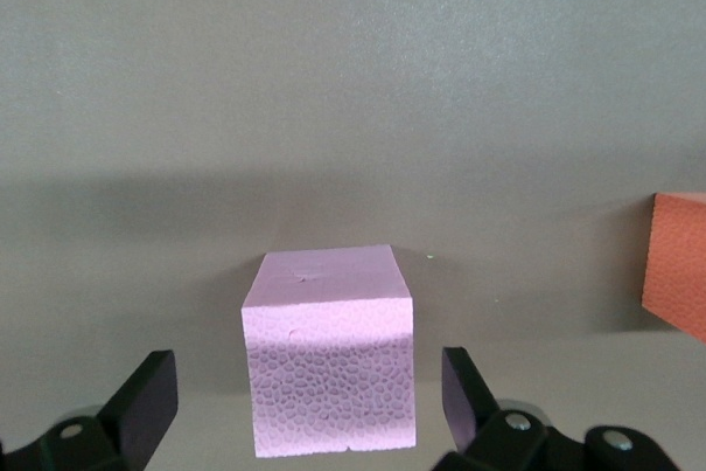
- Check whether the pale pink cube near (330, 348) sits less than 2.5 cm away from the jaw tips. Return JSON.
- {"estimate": true}
